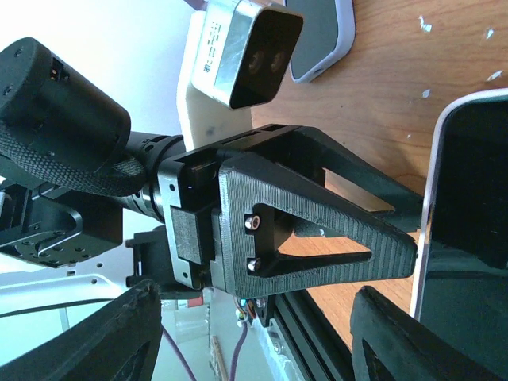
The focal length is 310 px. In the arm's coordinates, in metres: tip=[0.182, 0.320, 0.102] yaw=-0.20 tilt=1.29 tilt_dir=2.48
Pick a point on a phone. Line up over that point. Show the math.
Phone: at (327, 37)
Going straight down, the gripper lands at: (469, 267)
Offset right in the image ≈ -0.092 m
Offset up in the image ≈ 0.127 m
Image right, in the arm's axes = (cos(yaw), sin(yaw)) = (cos(-0.20), sin(-0.20)) = (0.980, -0.199)
Image up, in the arm's axes = (-sin(yaw), cos(yaw)) = (0.199, 0.980)
Move = offset right × image right + offset up × image up = -0.092 × (0.980, -0.199) + 0.127 × (0.199, 0.980) = (-0.065, 0.143) m
Goal = tip + move = (0.182, 0.320) + (-0.065, 0.143) = (0.117, 0.463) m
Distance to move = √((-0.065)² + 0.143²) = 0.157 m
Lined up before moving (within 0.02 m)? 0.157 ≥ 0.02, so no
